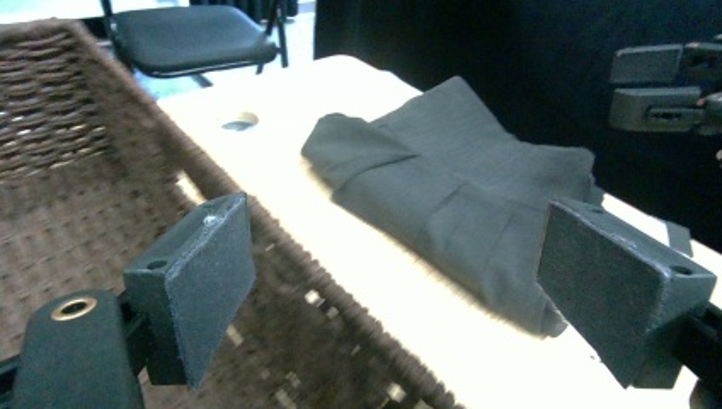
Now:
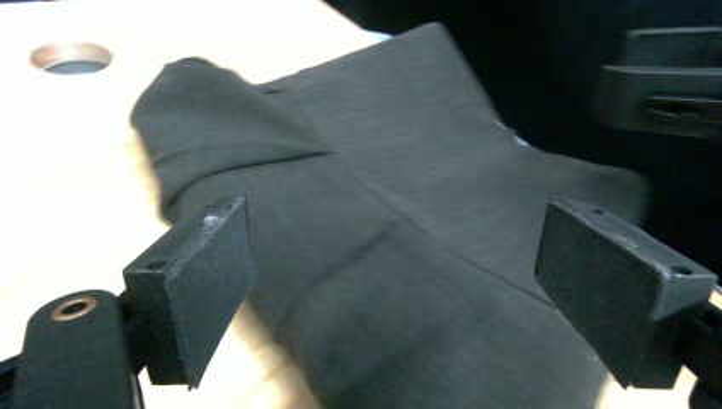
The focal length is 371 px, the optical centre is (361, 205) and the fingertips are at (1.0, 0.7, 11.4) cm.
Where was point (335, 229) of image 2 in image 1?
[432, 190]
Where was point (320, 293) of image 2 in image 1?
[434, 218]
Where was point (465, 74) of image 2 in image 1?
[480, 104]
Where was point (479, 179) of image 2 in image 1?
[498, 163]
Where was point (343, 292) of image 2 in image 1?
[444, 217]
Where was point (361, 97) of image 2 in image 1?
[426, 125]
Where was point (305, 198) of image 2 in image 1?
[412, 178]
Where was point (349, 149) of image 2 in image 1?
[428, 152]
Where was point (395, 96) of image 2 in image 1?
[443, 122]
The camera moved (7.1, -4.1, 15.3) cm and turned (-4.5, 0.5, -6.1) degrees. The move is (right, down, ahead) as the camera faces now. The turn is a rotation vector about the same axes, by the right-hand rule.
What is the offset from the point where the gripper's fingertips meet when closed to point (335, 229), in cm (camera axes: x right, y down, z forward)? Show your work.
In image 1: (432, 190)
Lens distortion: small
Corrected for the turn = (432, 190) rotated by (4.5, -0.5, 6.1) degrees = (432, 168)
Parallax in x = 432 − 335 = 97 px
Pixels from centre = 432 − 361 = 71 px
Depth = (focal length × move right − pixels from centre × move ahead) / parallax = (371 × 7.1 − 71 × 15.3) / 97 = (2634.1 − 1086.3) / 97 = 1547.8 / 97 = 16.0 cm
Right of the camera = (x − centre x) × depth / focal length = (335 − 361) × 16.0 / 371 = -1.1 cm
Down from the camera = (y − centre y) × depth / focal length = (229 − 205) × 16.0 / 371 = 1.0 cm
From the fingertips = (right, down, depth) − fingertips = (-1.1, 1.0, 16.0) − (1.0, 0.7, 11.4) = (-2.1, 0.3, 4.6) cm
If I closed now, would that point be between the fingertips? no
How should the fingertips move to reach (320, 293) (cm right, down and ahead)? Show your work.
In image 1: (434, 218)
Lens distortion: small
Corrected for the turn = (434, 218) rotated by (4.5, -0.5, 6.1) degrees = (430, 196)
Parallax in x = 430 − 320 = 110 px
Pixels from centre = 430 − 361 = 69 px
Depth = (focal length × move right − pixels from centre × move ahead) / parallax = (371 × 7.1 − 69 × 15.3) / 110 = (2634.1 − 1055.7) / 110 = 1578.4 / 110 = 14.3 cm
Right of the camera = (x − centre x) × depth / focal length = (320 − 361) × 14.3 / 371 = -1.6 cm
Down from the camera = (y − centre y) × depth / focal length = (293 − 205) × 14.3 / 371 = 3.4 cm
From the fingertips = (right, down, depth) − fingertips = (-1.6, 3.4, 14.3) − (1.0, 0.7, 11.4) = (-2.6, 2.7, 2.9) cm
If I closed now, would that point be between the fingertips? no
